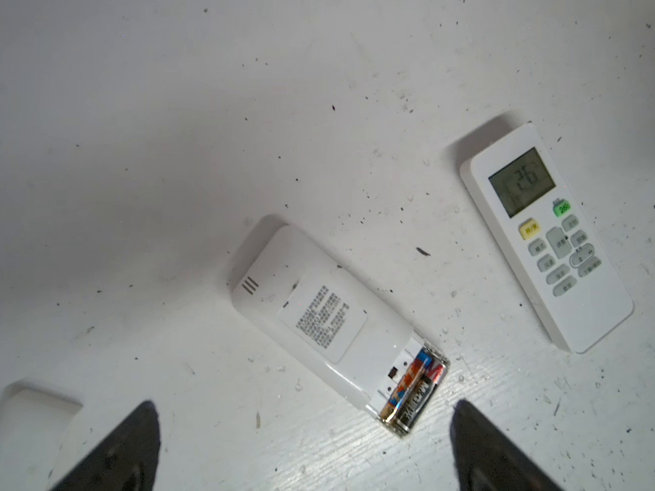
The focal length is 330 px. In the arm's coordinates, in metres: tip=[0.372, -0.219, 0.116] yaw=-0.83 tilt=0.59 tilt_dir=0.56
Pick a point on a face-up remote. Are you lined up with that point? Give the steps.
Face-up remote: pixel (553, 250)
Going straight down, the gripper lands at: (279, 345)
Error right in the image ≈ 0.165 m
Error up in the image ≈ 0.050 m
Image right, in the arm's axes = (cos(yaw), sin(yaw)) = (cos(-0.83), sin(-0.83)) = (0.675, -0.738)
Image up, in the arm's axes = (-sin(yaw), cos(yaw)) = (0.738, 0.675)
Move = error right × image right + error up × image up = 0.165 × (0.675, -0.738) + 0.050 × (0.738, 0.675) = (0.148, -0.088) m
Target = tip + move = (0.372, -0.219) + (0.148, -0.088) = (0.520, -0.307) m
Length of the move = √(0.148² + (-0.088)²) = 0.172 m
Lined up (within 0.02 m)? 0.172 ≥ 0.02, so no
